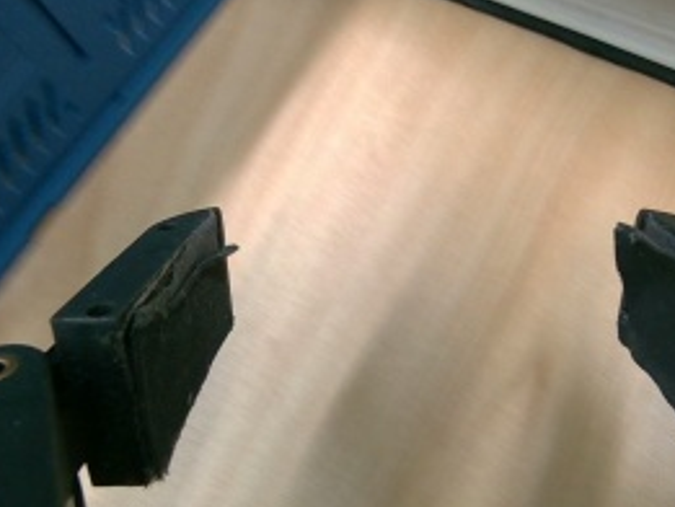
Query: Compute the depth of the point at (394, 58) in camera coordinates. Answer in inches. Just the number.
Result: 6.4
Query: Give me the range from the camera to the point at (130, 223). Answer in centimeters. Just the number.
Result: 15.9
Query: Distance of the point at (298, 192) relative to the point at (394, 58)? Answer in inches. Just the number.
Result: 2.0
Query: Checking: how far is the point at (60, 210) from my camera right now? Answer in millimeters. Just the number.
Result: 166
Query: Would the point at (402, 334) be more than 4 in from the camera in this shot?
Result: Yes
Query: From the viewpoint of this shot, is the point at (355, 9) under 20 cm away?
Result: Yes
